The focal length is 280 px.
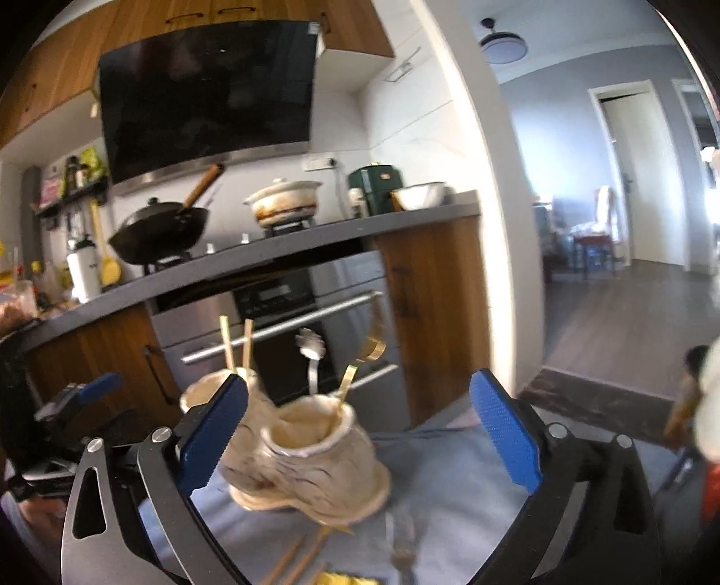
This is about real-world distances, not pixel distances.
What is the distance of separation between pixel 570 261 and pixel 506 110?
2336mm

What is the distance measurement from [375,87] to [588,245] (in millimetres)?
2495

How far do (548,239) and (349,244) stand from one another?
2525mm

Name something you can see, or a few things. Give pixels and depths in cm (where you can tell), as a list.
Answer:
- holder [310, 454]: 17.9 cm
- fork [403, 553]

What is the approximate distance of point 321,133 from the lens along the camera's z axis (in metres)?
1.179

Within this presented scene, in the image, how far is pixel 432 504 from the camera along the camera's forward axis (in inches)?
8.17

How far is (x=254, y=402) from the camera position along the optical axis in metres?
0.222

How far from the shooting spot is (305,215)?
84.9 cm

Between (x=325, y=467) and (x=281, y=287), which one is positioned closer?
(x=325, y=467)

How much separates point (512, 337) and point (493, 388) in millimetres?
989

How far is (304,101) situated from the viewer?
0.941 meters

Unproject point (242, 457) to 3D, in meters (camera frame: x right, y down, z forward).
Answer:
(-0.103, 0.139, 0.197)

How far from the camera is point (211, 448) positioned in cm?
7.5

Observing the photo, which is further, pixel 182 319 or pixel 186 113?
pixel 186 113

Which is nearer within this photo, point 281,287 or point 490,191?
point 281,287

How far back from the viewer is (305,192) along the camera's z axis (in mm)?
832

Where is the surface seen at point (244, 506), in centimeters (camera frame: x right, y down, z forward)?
(-12.7, 22.9, 21.9)

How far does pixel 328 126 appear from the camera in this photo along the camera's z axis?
1.190m
